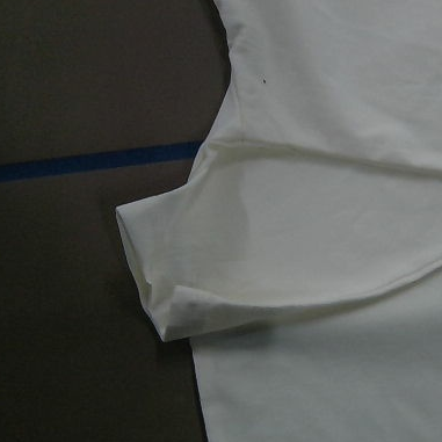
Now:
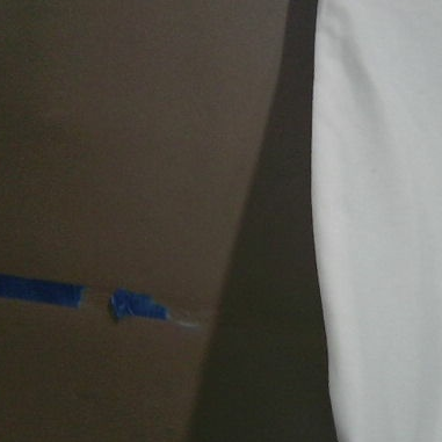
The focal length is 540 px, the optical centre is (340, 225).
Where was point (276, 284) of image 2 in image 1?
out of view
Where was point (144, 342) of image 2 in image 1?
out of view
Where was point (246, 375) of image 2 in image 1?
out of view
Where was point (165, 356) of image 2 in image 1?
out of view
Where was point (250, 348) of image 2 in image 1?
out of view
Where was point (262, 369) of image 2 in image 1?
out of view
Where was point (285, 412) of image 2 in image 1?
out of view
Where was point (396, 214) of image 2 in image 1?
out of view
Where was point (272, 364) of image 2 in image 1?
out of view
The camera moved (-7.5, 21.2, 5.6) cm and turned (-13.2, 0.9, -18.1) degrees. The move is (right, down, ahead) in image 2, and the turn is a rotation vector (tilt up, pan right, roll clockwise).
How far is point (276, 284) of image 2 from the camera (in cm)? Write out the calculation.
In image 1: out of view, so can't triangulate
Depth: about 24.4 cm
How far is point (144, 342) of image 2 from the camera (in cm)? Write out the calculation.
In image 1: out of view, so can't triangulate
Depth: about 23.8 cm
